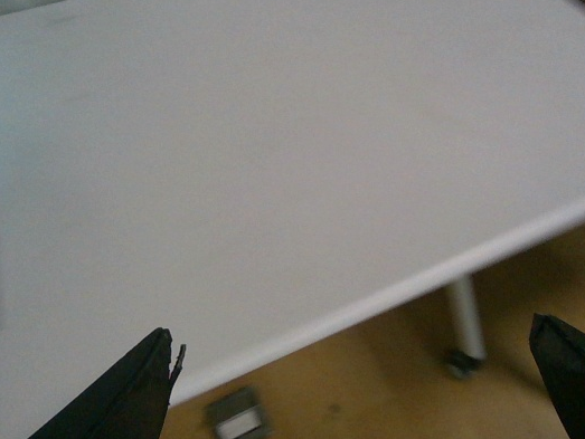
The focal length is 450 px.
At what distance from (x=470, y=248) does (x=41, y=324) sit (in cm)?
32.7

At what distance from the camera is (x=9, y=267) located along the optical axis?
349mm

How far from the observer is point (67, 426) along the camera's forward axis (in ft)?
0.227

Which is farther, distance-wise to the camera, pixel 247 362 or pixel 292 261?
pixel 292 261

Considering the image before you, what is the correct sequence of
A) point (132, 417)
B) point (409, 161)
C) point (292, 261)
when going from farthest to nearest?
point (409, 161) > point (292, 261) > point (132, 417)

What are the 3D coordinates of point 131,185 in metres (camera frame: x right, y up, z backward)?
(-0.142, 0.030, -0.395)

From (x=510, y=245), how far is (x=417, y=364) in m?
0.680

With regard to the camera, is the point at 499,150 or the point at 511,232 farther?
the point at 499,150

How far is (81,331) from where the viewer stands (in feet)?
1.040

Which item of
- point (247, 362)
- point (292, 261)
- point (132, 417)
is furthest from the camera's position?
point (292, 261)

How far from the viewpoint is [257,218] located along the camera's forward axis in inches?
14.62

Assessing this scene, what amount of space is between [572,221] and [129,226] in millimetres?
367

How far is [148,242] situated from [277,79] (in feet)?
0.747

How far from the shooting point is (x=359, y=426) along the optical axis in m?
0.892

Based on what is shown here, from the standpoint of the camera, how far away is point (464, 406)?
907 millimetres

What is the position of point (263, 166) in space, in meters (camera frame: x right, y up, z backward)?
(-0.026, 0.047, -0.405)

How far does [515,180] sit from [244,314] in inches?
10.29

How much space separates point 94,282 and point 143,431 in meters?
0.285

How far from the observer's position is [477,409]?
0.902 meters

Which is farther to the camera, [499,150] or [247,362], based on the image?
[499,150]

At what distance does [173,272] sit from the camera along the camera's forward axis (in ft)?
1.129

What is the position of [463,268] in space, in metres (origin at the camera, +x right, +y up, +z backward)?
(0.132, -0.038, -0.341)

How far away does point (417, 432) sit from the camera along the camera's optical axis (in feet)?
2.895
